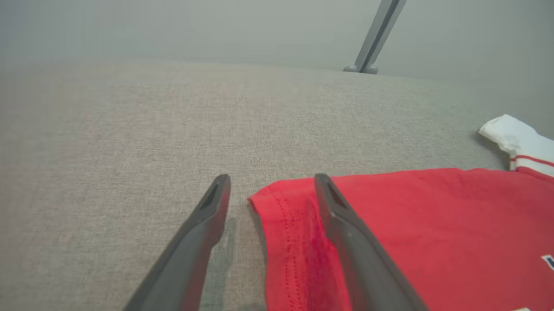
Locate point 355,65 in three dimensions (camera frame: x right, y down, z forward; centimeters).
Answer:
(22.4, -28.5, 60.5)

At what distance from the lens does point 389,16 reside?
0.512 metres

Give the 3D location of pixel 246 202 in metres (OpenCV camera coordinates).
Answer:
(-0.022, 0.027, 0.150)

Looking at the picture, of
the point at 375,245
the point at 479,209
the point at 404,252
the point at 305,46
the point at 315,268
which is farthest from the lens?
the point at 305,46

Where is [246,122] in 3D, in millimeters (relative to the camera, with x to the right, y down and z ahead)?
(-29, -41, 203)

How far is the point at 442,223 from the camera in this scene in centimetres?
15.6

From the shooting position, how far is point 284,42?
0.529m

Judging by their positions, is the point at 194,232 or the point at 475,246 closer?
the point at 194,232

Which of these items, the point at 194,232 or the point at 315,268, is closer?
the point at 194,232

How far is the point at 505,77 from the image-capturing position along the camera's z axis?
67.6 centimetres

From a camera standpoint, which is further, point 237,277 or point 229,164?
point 229,164

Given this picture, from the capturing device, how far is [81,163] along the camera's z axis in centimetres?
15.6

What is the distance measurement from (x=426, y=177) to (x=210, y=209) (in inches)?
7.20

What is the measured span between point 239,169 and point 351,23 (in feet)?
1.747

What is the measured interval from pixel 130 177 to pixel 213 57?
1.585ft

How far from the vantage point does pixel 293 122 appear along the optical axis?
0.691ft

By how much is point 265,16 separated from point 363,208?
50.0 cm

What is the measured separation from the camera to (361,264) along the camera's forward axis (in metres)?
0.062

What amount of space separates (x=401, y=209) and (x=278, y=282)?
10.6cm

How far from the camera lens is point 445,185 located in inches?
7.03

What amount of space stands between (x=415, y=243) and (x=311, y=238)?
0.081 m

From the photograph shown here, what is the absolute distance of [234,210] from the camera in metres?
0.145

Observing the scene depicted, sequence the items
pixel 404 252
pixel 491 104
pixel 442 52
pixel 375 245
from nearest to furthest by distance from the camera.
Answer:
1. pixel 375 245
2. pixel 404 252
3. pixel 491 104
4. pixel 442 52
